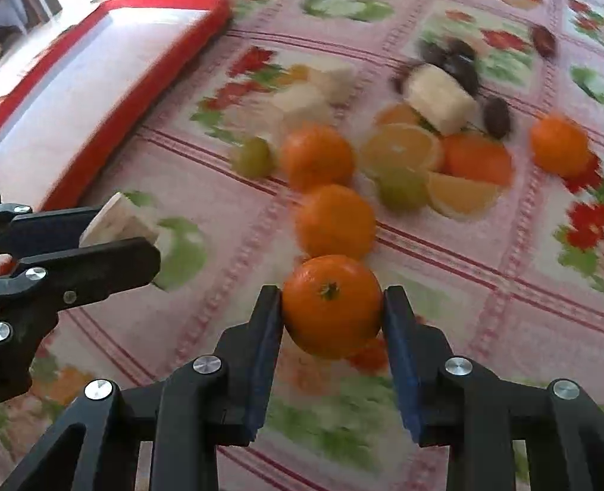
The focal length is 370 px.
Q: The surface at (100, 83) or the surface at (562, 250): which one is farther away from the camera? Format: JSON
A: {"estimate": "surface at (100, 83)"}
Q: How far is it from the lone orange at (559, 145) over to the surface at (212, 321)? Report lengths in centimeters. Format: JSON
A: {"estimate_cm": 19.7}
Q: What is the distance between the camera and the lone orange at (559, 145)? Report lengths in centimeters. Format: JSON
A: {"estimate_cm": 15.1}
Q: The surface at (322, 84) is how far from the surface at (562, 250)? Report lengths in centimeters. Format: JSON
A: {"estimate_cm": 16.5}
